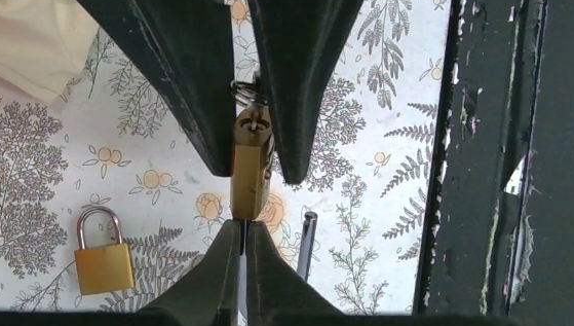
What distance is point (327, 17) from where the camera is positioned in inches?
3.53

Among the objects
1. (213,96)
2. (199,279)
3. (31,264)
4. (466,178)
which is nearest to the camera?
(199,279)

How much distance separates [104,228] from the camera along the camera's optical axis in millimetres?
297

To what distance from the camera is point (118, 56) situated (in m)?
0.299

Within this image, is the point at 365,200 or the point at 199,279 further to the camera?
the point at 365,200

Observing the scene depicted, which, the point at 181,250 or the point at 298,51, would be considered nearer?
the point at 298,51

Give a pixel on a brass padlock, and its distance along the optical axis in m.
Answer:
(250, 163), 0.129 m

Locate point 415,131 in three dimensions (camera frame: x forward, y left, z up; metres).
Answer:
(0.324, -0.091, 0.023)

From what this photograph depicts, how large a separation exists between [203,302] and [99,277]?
24.0 cm

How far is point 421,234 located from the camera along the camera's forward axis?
0.325m

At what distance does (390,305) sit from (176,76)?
0.267m

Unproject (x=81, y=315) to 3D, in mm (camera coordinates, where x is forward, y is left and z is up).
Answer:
(33, 16, -12)

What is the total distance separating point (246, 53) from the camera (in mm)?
310

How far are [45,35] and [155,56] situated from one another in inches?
7.51

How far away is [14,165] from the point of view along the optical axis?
0.290 m

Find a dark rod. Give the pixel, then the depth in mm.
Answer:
(308, 243), 311 mm

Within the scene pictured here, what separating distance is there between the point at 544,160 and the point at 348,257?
0.158m

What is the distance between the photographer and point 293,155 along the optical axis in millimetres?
125

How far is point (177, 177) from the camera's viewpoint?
0.304 metres
